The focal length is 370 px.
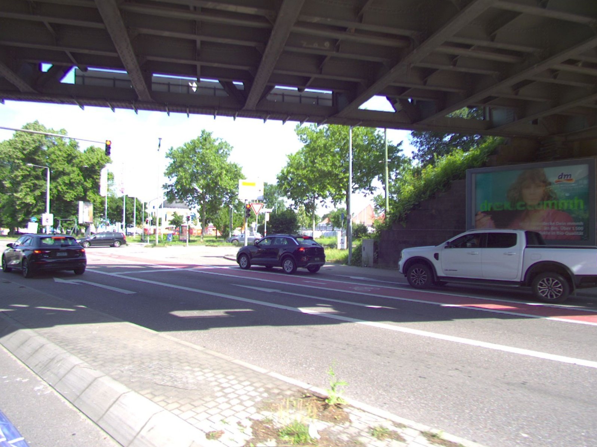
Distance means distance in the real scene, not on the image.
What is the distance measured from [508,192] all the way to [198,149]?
121 ft

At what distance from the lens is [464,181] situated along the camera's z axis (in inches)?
600

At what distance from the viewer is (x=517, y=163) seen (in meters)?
13.9

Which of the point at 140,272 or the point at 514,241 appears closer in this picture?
the point at 514,241

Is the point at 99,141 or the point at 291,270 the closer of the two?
the point at 291,270

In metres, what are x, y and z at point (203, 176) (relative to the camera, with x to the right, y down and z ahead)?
(-11.37, -5.42, 43.89)

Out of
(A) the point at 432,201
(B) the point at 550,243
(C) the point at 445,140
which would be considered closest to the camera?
(B) the point at 550,243

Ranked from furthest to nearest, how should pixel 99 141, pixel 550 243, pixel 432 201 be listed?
pixel 99 141 → pixel 432 201 → pixel 550 243

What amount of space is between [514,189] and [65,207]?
78976mm

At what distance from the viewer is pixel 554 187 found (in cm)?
1313

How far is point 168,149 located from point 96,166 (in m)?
32.6

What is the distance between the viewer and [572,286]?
920 centimetres

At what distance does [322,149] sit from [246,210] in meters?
49.4

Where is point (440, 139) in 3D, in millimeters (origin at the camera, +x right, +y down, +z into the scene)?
(9624, -5590, 25845)

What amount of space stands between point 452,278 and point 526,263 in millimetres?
1860

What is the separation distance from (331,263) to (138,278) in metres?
9.55

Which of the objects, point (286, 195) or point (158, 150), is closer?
point (158, 150)

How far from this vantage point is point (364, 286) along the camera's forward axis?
37.2 ft

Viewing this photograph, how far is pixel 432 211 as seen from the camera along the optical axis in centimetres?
1598

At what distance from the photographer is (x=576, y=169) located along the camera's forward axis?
1274cm

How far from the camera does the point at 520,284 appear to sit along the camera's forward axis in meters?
9.95

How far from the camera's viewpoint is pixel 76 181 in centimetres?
6815

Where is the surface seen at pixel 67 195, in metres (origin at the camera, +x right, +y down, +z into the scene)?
(-43.28, -5.12, 68.03)
